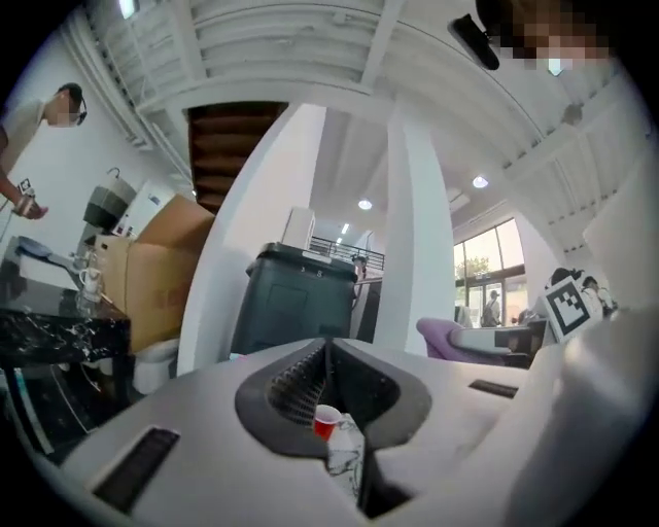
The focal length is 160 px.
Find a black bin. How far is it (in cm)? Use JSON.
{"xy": [299, 295], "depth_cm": 65.9}
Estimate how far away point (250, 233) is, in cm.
90.5
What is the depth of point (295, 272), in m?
0.679
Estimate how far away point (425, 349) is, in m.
0.416
